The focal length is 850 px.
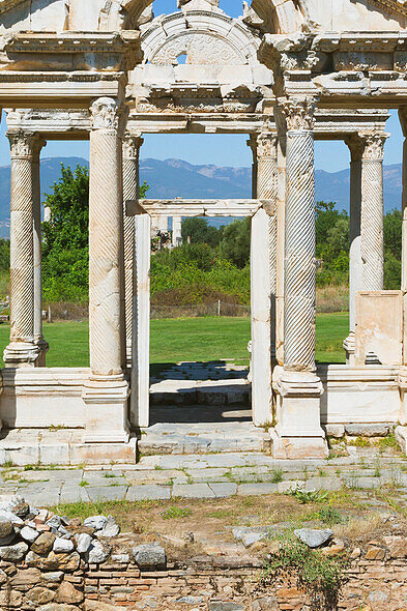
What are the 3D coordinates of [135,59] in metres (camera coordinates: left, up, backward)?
(1.12, 4.01, -13.59)

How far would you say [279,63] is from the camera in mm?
13175

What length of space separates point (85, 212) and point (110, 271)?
85.8 feet

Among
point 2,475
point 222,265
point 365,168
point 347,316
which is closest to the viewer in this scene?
point 2,475

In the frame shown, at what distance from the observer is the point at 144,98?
1860cm

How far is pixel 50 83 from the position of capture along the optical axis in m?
12.9

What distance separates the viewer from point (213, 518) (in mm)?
9978

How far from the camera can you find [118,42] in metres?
12.7

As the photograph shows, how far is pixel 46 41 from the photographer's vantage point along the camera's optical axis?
1263 centimetres

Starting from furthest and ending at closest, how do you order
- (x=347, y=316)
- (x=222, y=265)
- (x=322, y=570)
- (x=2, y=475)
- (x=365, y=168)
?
(x=222, y=265)
(x=347, y=316)
(x=365, y=168)
(x=2, y=475)
(x=322, y=570)

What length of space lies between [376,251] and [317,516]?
9.99 m

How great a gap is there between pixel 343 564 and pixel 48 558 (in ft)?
9.40

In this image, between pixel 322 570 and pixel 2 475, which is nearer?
pixel 322 570

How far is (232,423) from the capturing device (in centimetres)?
1544

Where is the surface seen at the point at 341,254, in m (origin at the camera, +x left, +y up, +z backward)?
(-8.27, 3.10, -50.77)

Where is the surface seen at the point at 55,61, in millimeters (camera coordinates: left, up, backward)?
(2288, 3767, -12870)

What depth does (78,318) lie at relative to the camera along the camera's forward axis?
3703 cm

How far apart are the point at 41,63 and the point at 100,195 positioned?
7.26ft

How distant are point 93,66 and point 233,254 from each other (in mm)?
45086

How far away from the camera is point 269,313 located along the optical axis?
1448 centimetres

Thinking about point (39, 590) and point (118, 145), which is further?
point (118, 145)

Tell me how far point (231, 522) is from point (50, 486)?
294 cm

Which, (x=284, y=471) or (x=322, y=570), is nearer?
(x=322, y=570)
